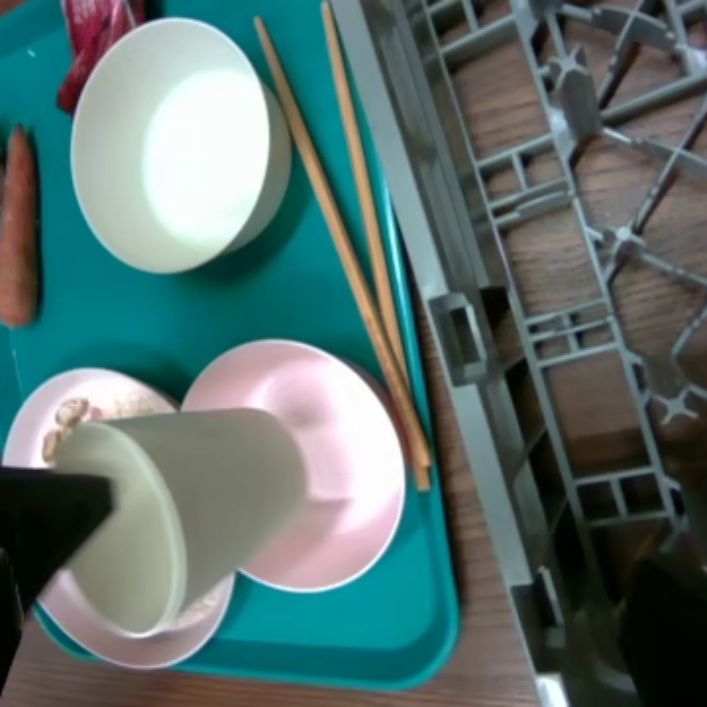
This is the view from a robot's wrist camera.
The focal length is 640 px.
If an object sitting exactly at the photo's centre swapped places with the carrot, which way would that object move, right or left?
left
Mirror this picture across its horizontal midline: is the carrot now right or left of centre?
left
